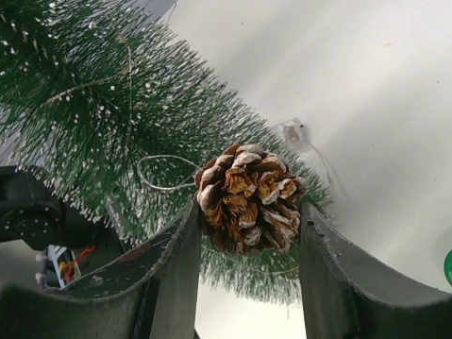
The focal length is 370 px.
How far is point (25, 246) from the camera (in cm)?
59.2
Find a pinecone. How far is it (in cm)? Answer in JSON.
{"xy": [248, 192], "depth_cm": 12.8}
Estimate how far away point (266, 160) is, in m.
0.13
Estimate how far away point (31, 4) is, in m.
0.14
